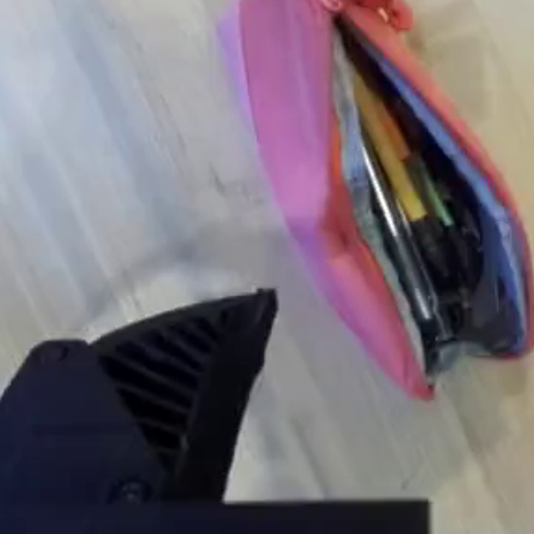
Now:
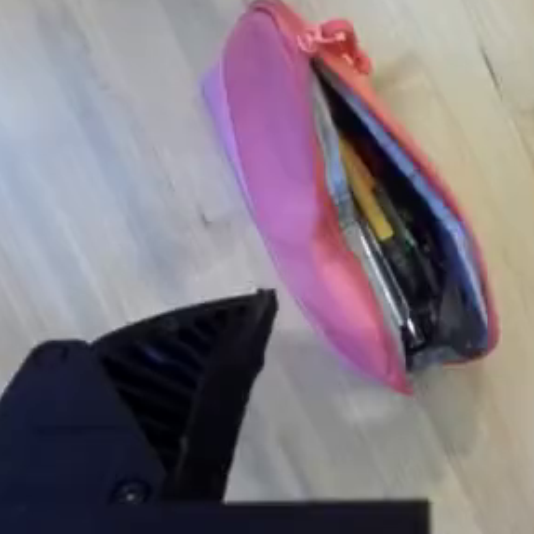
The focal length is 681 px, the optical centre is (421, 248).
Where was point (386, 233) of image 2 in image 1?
[417, 213]
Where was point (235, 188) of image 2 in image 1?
[254, 148]
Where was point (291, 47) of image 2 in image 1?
[312, 0]
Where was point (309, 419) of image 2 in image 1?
[324, 403]
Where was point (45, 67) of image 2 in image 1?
[45, 1]
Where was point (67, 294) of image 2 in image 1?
[69, 257]
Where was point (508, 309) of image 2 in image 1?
out of view
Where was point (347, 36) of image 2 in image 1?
out of view
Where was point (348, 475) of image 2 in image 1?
[363, 463]
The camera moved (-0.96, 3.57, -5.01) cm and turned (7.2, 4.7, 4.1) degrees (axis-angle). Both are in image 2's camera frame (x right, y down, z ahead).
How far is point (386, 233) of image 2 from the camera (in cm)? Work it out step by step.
Same point in image 1: (417, 213)
Lens distortion: small
With the camera's turn undone = (417, 213) rotated by (-7.2, -4.7, -4.1) degrees = (361, 301)
Shift in y = 301 - 233 = 68 px
Pixels from centre = 301 - 248 = 53 px
Depth = (focal length · move down - pixels from centre · move ahead) / shift = (681 · 3.57 - 53 · (-5.01)) / 68 = (2431.17 - (-265.53)) / 68 = 2696.7 / 68 = 39.7 cm
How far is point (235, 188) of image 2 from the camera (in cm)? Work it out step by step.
Same point in image 1: (254, 148)
Lens distortion: small
With the camera's turn undone = (254, 148) rotated by (-7.2, -4.7, -4.1) degrees = (191, 247)
Shift in y = 247 - 188 = 59 px
Pixels from centre = 247 - 248 = -1 px
Depth = (focal length · move down - pixels from centre · move ahead) / shift = (681 · 3.57 - (-1) · (-5.01)) / 59 = (2431.17 - 5.01) / 59 = 2426.16 / 59 = 41.1 cm
